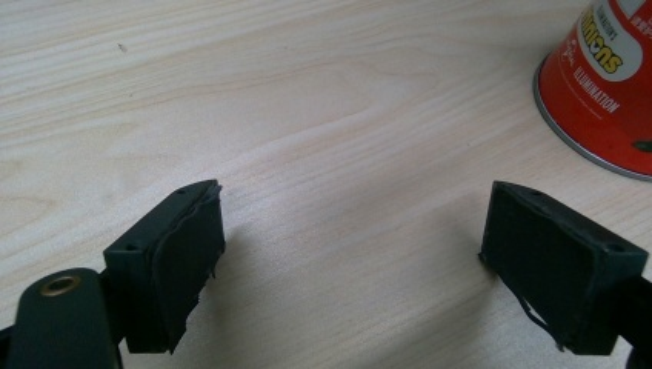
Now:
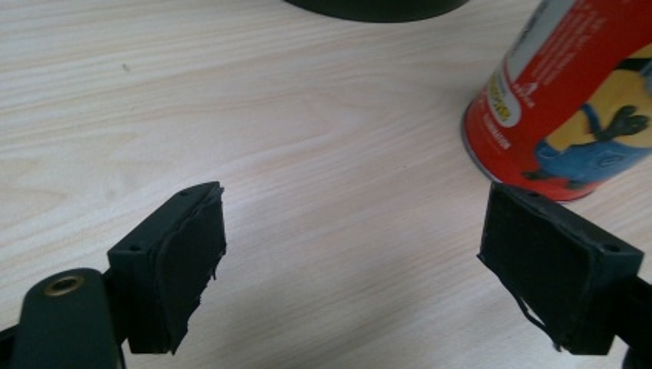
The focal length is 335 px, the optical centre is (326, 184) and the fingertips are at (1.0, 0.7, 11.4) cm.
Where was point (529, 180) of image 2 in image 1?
[644, 152]
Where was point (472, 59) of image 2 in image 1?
[536, 9]
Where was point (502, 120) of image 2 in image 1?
[607, 73]
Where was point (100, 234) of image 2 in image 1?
[97, 246]
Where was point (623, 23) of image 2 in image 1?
out of view
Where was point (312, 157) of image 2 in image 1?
[352, 139]
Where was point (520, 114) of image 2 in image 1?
[641, 60]
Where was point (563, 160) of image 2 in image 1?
out of view
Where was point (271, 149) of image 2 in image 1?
[300, 132]
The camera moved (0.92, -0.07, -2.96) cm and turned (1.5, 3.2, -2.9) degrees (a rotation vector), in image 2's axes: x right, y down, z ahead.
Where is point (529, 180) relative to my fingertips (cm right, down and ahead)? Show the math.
In image 1: (644, 152)
Lens distortion: small
Corrected for the turn = (644, 152) rotated by (-1.5, -3.2, 2.9) degrees = (611, 177)
Shift in x = 611 − 529 = 82 px
Pixels from centre = 611 − 326 = 285 px
Depth = (focal length × move right − pixels from centre × move ahead) / shift = (335 × 0.92 − 285 × (-2.96)) / 82 = (308.2 − (-843.6)) / 82 = 1151.8 / 82 = 14.0 cm
Right of the camera = (x − centre x) × depth / focal length = (529 − 326) × 14.0 / 335 = 8.5 cm
Down from the camera = (y − centre y) × depth / focal length = (180 − 184) × 14.0 / 335 = -0.2 cm
From the fingertips = (right, down, depth) − fingertips = (8.5, -0.2, 14.0) − (1.0, 0.7, 11.4) = (7.5, -0.9, 2.6) cm
Would the fingertips close on that exact spot? no
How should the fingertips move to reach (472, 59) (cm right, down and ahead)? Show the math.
In image 1: (536, 9)
Lens distortion: small
Corrected for the turn = (536, 9) rotated by (-1.5, -3.2, 2.9) degrees = (516, 35)
Shift in x = 516 − 472 = 44 px
Pixels from centre = 516 − 326 = 190 px
Depth = (focal length × move right − pixels from centre × move ahead) / shift = (335 × 0.92 − 190 × (-2.96)) / 44 = (308.2 − (-562.4)) / 44 = 870.6 / 44 = 19.8 cm
Right of the camera = (x − centre x) × depth / focal length = (472 − 326) × 19.8 / 335 = 8.6 cm
Down from the camera = (y − centre y) × depth / focal length = (59 − 184) × 19.8 / 335 = -7.4 cm
From the fingertips = (right, down, depth) − fingertips = (8.6, -7.4, 19.8) − (1.0, 0.7, 11.4) = (7.6, -8.1, 8.4) cm
Would the fingertips close on that exact spot? no
